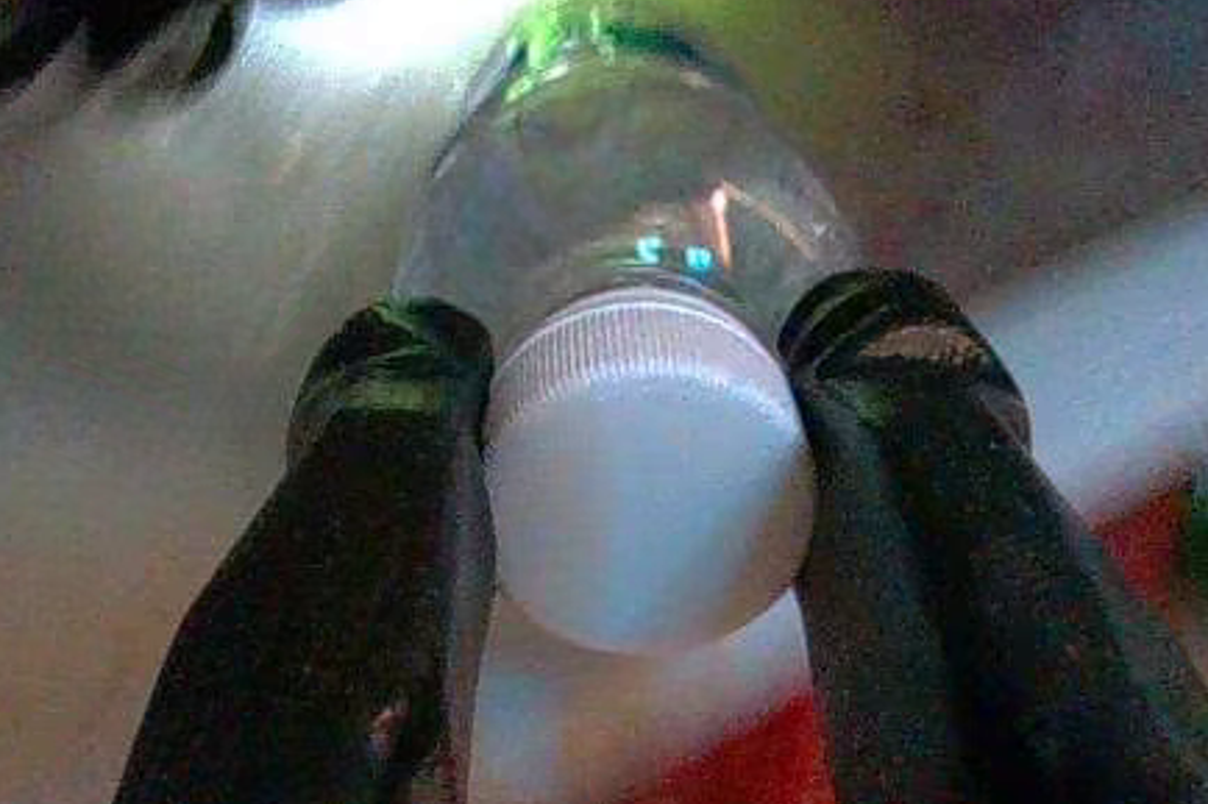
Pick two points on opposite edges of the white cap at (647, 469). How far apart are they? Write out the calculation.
Real span ≈ 3.0 cm
Edges: (627, 291), (669, 650)
Apparent span = √((669 - 627)² + (650 - 291)²) = 361 px
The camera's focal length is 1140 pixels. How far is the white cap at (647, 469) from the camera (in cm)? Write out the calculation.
Distance = focal length · real span / apparent span = 1140 · 3.0 / 361 = 9.5 cm
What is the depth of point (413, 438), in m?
0.078
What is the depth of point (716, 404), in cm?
8.6
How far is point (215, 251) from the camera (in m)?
0.256
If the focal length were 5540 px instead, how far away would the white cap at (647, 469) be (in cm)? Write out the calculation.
Distance = focal length · real span / apparent span = 5540 · 3.0 / 361 = 46.0 cm
